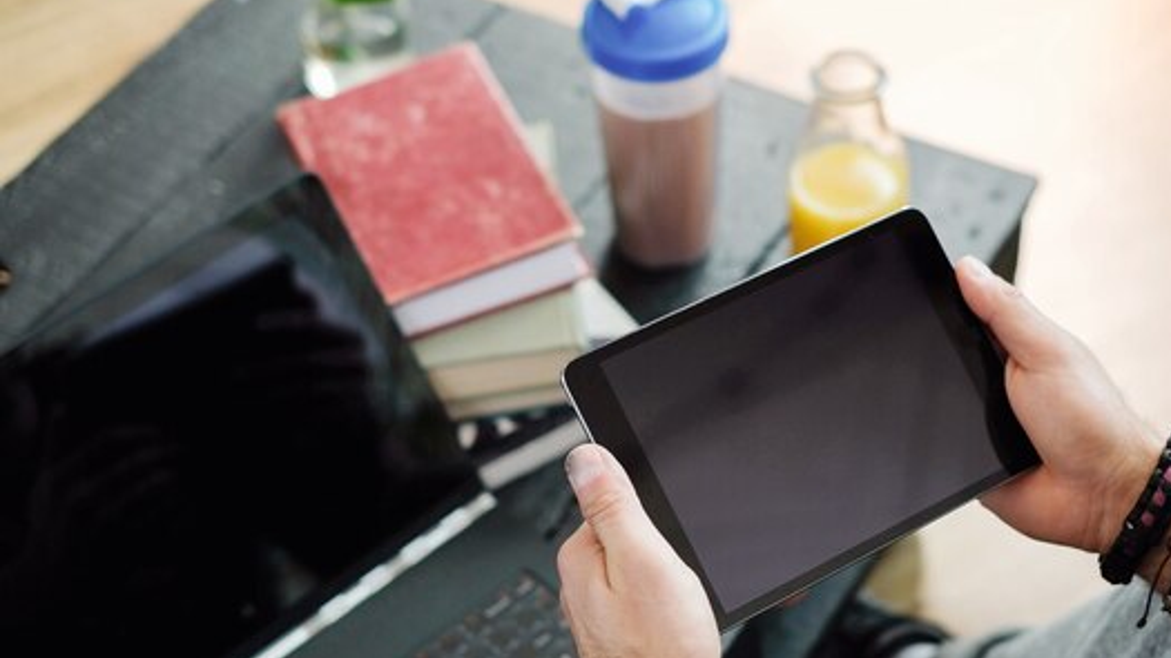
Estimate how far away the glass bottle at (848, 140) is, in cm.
97.4
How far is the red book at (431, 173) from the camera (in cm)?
93.5
